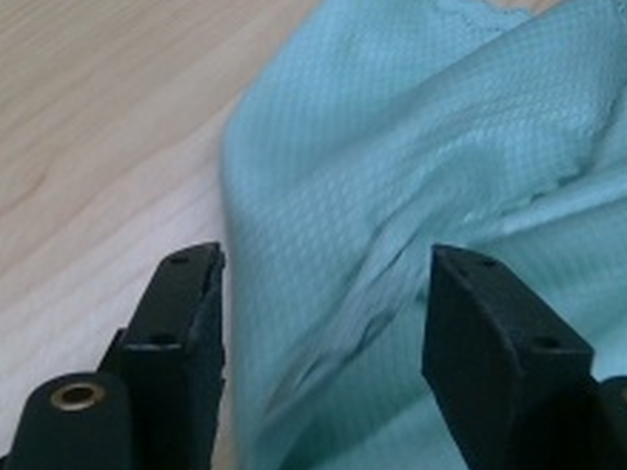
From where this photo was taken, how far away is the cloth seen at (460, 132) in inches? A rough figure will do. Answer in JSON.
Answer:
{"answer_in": 6}
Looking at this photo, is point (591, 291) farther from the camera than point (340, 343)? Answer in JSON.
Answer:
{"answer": true}
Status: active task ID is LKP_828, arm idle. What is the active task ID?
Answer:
The active task ID is LKP_828.
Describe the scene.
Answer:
A rumpled teal cloth with a fine textured weave lies on a pale wood-grain surface. Two dark gripper fingers reach in from the bottom of the view, one on each side.
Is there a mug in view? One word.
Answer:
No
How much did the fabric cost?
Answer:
I can't tell the fabric's price from a photo.
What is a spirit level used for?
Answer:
A spirit level is used to check whether a surface is perfectly horizontal or vertical.
